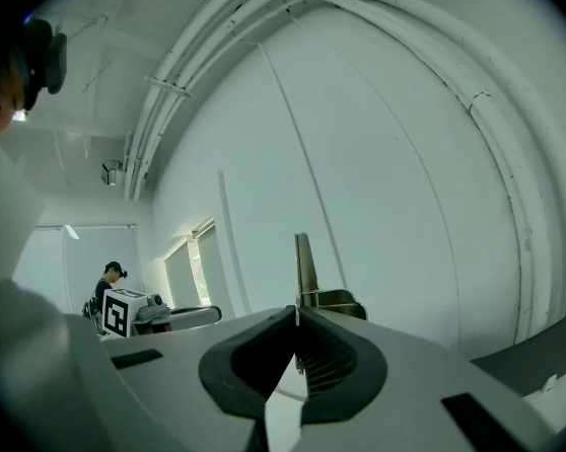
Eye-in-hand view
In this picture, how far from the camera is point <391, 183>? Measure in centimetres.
Depth: 35.4cm.
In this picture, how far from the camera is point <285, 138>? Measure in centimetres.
Approximately 56.8cm.
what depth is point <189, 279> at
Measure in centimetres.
Approximately 155.4cm.
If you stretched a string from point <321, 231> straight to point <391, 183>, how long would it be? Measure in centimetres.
That's roughly 25.0cm.
